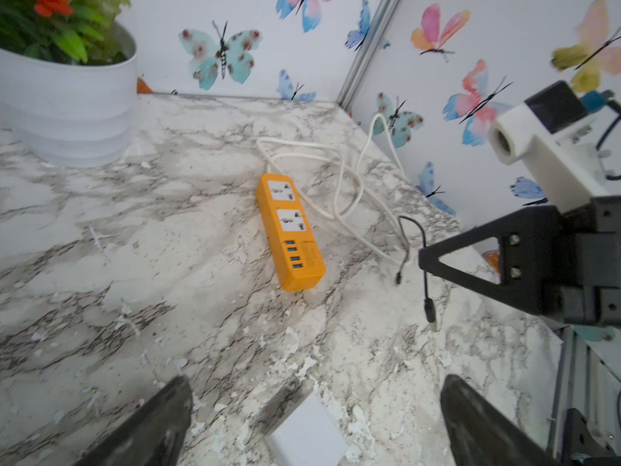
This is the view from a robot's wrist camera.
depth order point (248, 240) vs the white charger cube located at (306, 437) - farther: Point (248, 240).
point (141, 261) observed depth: 10 in.
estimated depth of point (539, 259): 6 in.
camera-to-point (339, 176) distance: 18 in.
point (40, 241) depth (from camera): 9 in.
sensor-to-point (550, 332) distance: 19 in.
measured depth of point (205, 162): 15 in.
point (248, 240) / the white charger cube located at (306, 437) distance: 8 in.
